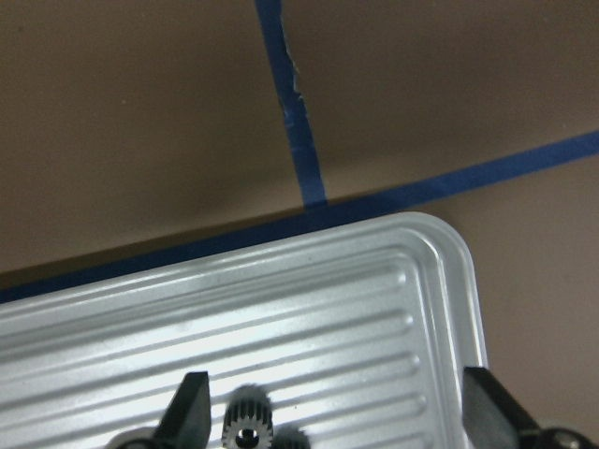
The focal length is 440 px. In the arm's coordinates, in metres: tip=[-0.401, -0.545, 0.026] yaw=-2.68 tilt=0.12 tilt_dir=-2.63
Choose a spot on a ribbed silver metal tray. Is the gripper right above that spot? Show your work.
Ribbed silver metal tray: pixel (352, 320)
Spot straight below the gripper: (321, 351)
Offset right in the image ~ 0.014 m
Offset up in the image ~ 0.013 m
Image right, in the arm's axes = (cos(yaw), sin(yaw)) = (cos(-2.68), sin(-2.68)) = (-0.895, -0.445)
Image up, in the arm's axes = (-sin(yaw), cos(yaw)) = (0.445, -0.895)
Move = offset right * image right + offset up * image up = 0.014 * (-0.895, -0.445) + 0.013 * (0.445, -0.895) = (-0.007, -0.018) m
Target = tip + move = (-0.401, -0.545) + (-0.007, -0.018) = (-0.408, -0.563) m
Length of the move = sqrt((-0.007)**2 + (-0.018)**2) = 0.019 m
Lined up (within 0.02 m)? 0.019 < 0.02, so yes
